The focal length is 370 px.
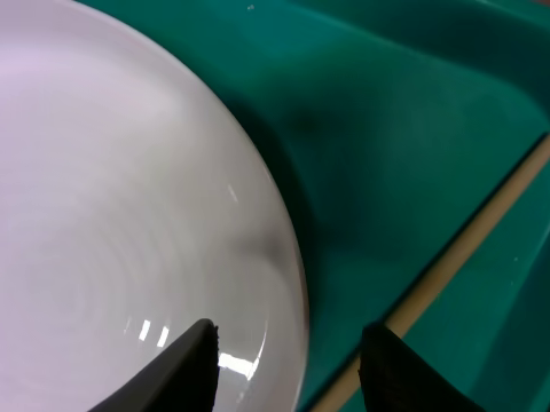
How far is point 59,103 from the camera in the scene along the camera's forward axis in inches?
4.82

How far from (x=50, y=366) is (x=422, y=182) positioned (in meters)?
0.15

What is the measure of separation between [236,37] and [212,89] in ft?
0.06

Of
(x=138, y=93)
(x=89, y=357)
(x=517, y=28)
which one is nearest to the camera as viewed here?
(x=517, y=28)

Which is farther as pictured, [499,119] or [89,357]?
[89,357]

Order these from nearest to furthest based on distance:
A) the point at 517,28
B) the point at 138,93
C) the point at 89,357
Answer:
the point at 517,28 → the point at 138,93 → the point at 89,357

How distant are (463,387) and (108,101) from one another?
0.15 m

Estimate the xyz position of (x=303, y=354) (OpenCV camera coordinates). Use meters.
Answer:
(0.009, 0.047, 0.119)

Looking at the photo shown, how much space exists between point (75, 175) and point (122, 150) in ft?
0.07

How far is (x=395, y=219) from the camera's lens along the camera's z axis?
11.8 cm

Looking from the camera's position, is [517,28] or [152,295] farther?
[152,295]

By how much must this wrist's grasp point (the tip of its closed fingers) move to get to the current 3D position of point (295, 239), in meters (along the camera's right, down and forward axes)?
(0.003, -0.024, 0.019)

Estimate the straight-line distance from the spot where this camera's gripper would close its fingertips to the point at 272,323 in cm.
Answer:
2.6

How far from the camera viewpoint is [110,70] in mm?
116

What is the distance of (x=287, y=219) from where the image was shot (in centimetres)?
11.3

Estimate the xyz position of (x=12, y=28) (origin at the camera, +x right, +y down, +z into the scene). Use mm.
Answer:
(-81, -55, 116)

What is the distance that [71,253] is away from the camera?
0.434 ft

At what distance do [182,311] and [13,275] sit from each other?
65 millimetres

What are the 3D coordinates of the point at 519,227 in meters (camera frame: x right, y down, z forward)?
(0.076, 0.007, 0.112)

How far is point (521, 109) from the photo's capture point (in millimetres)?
107

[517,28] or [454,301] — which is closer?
[517,28]

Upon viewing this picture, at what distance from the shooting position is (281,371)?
12.2 centimetres

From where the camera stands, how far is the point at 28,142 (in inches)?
5.01

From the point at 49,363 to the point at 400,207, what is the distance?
0.14 meters

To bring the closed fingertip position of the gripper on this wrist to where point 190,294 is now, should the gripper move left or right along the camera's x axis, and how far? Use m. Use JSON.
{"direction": "left", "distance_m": 0.032}

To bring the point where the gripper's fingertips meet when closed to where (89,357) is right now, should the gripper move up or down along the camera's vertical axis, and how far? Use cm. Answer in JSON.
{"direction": "down", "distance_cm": 2.1}

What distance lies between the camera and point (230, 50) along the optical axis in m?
0.12
